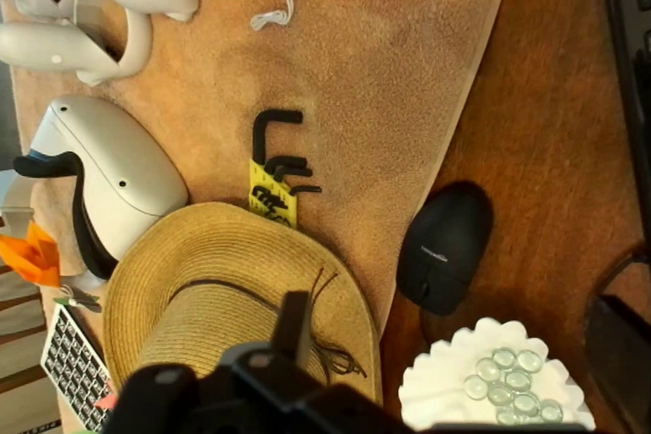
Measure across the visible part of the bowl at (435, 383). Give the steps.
Actual span ≈ 12.2 cm
Edges: (403, 374), (568, 373)
Apparent span = √((568 - 403)² + (374 - 373)²) = 165 px
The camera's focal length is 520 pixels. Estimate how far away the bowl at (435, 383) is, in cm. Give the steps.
Depth = focal length × actual span / apparent span = 520 × 12.2 / 165 = 38.4 cm
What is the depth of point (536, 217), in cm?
36.5
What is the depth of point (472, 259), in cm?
37.5
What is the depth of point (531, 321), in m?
0.389
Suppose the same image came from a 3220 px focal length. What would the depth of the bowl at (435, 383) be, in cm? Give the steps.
Depth = focal length × actual span / apparent span = 3220 × 12.2 / 165 = 238.1 cm
